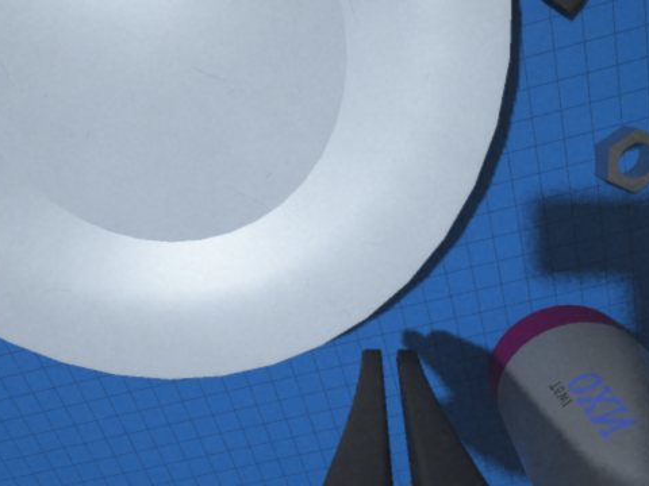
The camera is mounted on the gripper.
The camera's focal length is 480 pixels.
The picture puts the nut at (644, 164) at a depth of 6 inches.
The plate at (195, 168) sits 7 inches from the camera.
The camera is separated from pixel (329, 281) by 7 inches.
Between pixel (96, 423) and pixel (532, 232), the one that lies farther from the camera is pixel (96, 423).
